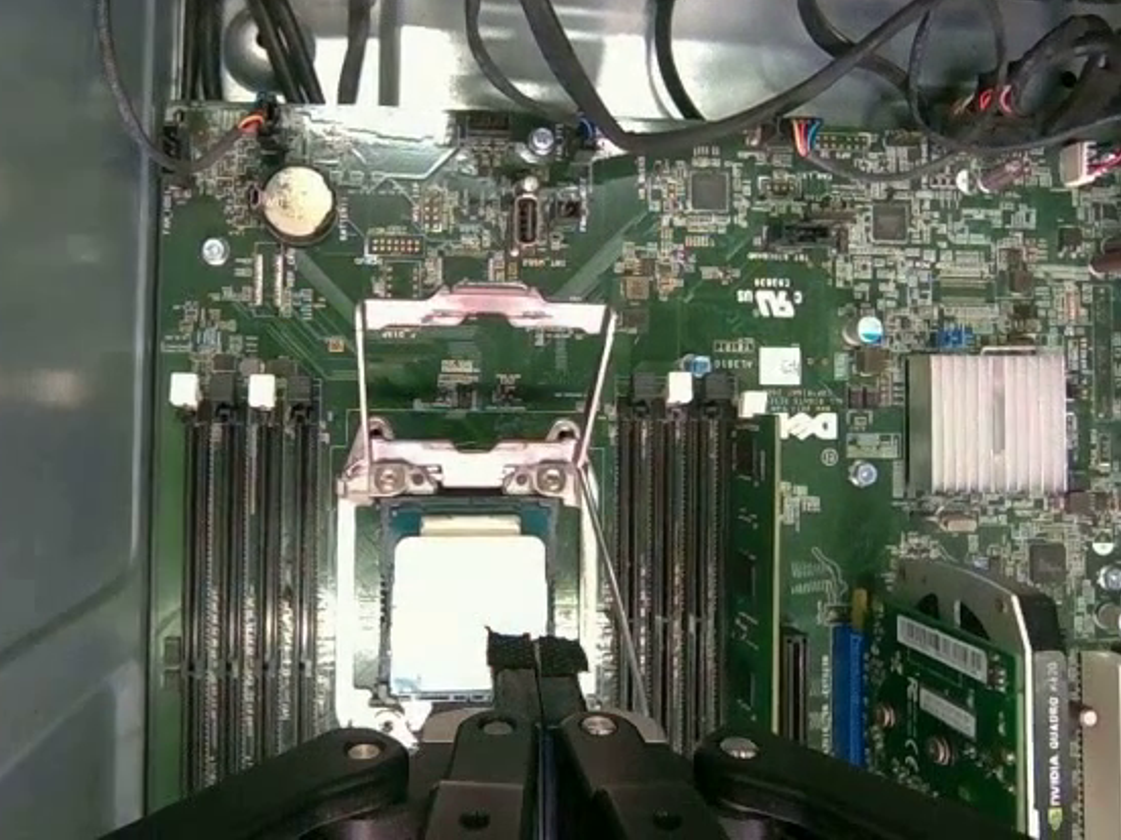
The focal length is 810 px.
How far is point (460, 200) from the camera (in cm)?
24.0
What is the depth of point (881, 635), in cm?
22.5
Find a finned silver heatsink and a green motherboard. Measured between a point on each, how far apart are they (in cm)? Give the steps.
Finned silver heatsink: pixel (989, 434), depth: about 23.7 cm
Green motherboard: pixel (745, 310), depth: about 24.6 cm
Offset in the image plane: about 7.9 cm
Depth offset = 24.6 - 23.7 = 0.9 cm
Total distance = sqrt(offset in the image plane^2 + depth offset^2) = sqrt(7.9^2 + 0.9^2) = 8.0 cm
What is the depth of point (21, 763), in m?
0.161
